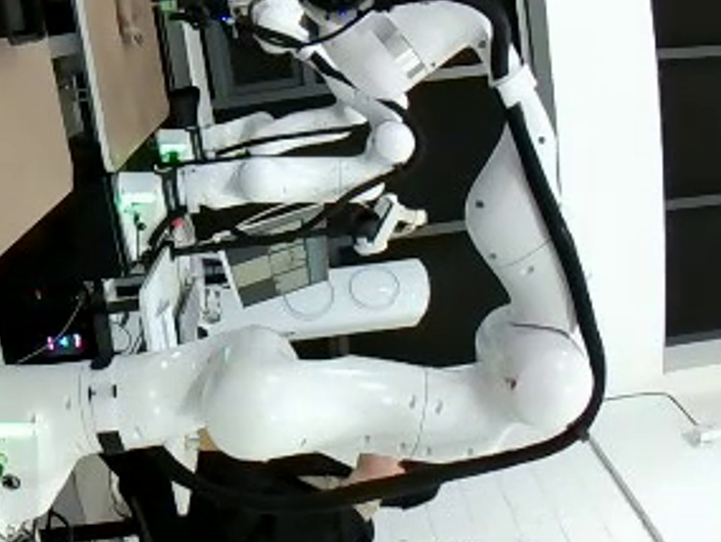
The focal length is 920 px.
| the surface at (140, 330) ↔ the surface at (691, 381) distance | 13 feet. |
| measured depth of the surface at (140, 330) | 7 feet. |
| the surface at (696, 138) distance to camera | 17 feet. |
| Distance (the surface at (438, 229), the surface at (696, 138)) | 5 feet. |
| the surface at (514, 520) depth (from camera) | 14 feet. |
